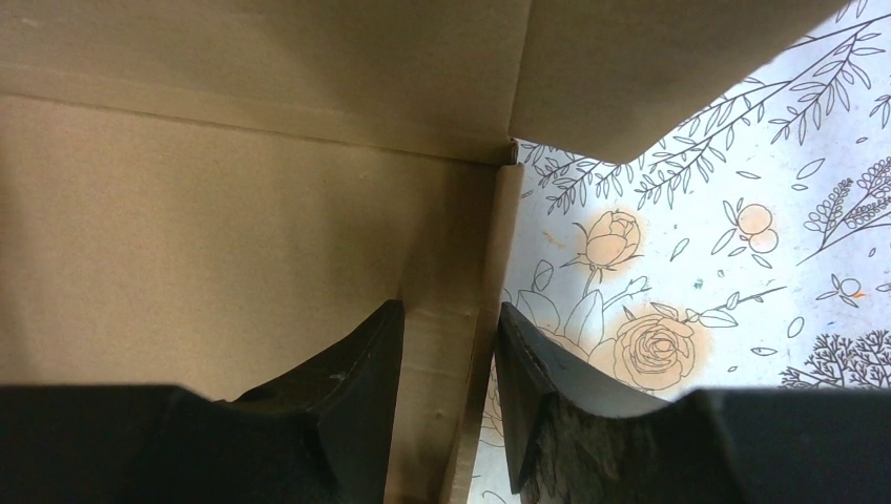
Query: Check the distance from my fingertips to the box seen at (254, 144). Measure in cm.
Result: 8.6
